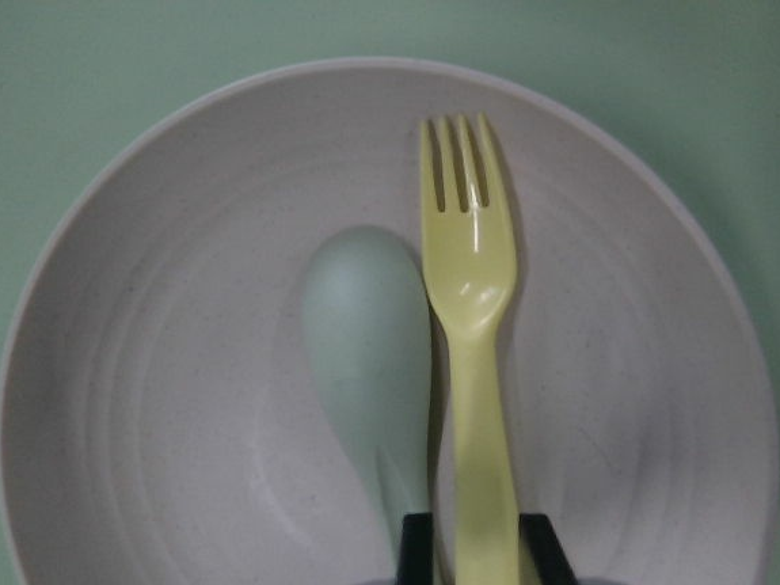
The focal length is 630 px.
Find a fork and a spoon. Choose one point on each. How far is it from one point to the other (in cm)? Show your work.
Fork: pixel (470, 250), depth ≈ 16.6 cm
Spoon: pixel (364, 297), depth ≈ 16.6 cm
Difference in the image plane ≈ 3.1 cm
Depth difference = 16.6 − 16.6 = 0.0 cm
Straight-line distance = √(difference in the image plane² + depth difference²) = √(3.1² + 0.0²) = 3.1 cm
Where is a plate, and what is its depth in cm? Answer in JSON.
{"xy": [179, 487], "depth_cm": 18.4}
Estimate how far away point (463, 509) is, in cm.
16.4
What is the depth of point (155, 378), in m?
0.182
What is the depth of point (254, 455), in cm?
18.4
